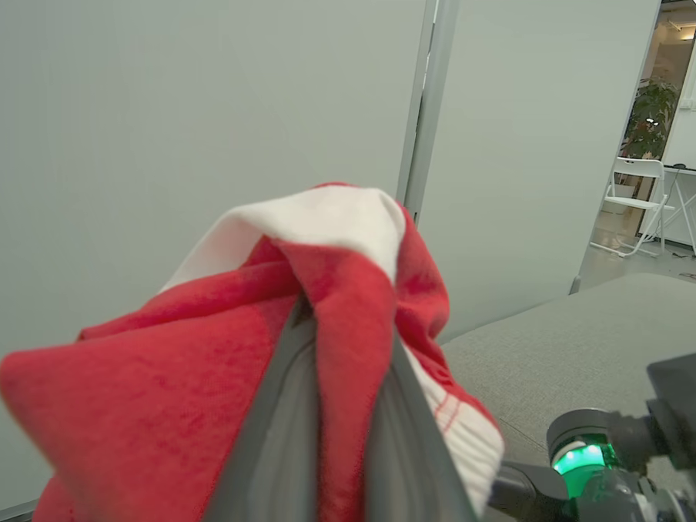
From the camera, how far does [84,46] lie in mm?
385

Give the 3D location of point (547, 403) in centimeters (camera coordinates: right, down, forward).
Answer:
(25.2, 17.9, 48.7)

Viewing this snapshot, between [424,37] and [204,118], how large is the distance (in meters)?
0.43

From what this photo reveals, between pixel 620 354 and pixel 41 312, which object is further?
pixel 620 354

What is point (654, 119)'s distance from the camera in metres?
3.74

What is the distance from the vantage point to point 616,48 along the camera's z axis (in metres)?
1.08

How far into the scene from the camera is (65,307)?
1.536 feet

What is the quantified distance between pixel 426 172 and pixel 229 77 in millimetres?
452

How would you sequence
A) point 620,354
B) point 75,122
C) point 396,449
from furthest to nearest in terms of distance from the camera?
point 620,354 > point 75,122 > point 396,449

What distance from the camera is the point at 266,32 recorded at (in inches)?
19.66

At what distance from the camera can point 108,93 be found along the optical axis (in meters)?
0.42

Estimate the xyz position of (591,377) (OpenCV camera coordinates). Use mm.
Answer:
(337, 161, 533)

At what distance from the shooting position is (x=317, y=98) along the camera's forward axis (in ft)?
1.92

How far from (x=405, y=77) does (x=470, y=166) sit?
288mm

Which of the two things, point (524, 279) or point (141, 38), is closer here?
point (141, 38)

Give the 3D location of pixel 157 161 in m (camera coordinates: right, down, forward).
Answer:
(-0.251, -0.132, 0.477)

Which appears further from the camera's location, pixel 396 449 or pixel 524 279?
pixel 524 279

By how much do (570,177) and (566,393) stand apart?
892 millimetres

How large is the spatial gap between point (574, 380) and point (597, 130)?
3.233 feet

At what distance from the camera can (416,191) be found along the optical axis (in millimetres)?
803

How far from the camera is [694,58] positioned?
336.2cm

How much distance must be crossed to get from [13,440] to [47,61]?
1.620 feet

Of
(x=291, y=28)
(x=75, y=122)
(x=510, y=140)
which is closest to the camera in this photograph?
(x=75, y=122)
